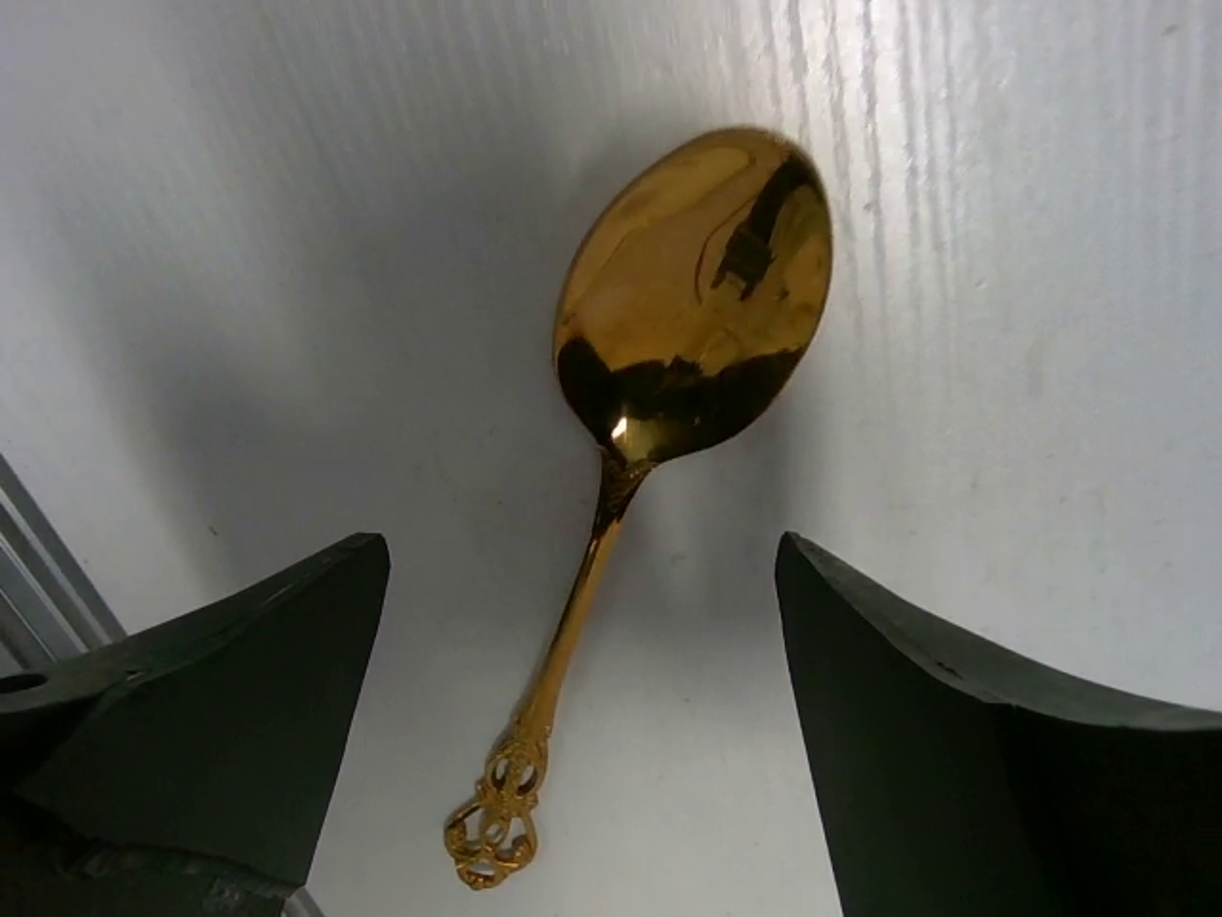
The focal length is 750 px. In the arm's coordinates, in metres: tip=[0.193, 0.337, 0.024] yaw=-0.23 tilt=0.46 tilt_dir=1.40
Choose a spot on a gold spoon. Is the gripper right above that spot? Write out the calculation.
Gold spoon: at (694, 295)
Where the gripper would land: (583, 531)
Error right in the picture ≈ 0.019 m
Error up in the picture ≈ 0.055 m
Picture right, in the arm's axes = (cos(yaw), sin(yaw)) = (cos(-0.23), sin(-0.23)) = (0.974, -0.228)
Picture up, in the arm's axes = (-sin(yaw), cos(yaw)) = (0.228, 0.974)
Move = error right · picture right + error up · picture up = 0.019 · (0.974, -0.228) + 0.055 · (0.228, 0.974) = (0.031, 0.049) m
New position = tip + move = (0.193, 0.337) + (0.031, 0.049) = (0.224, 0.386) m
Distance to move = √(0.031² + 0.049²) = 0.058 m
Lined up (within 0.02 m)? 0.058 ≥ 0.02, so no
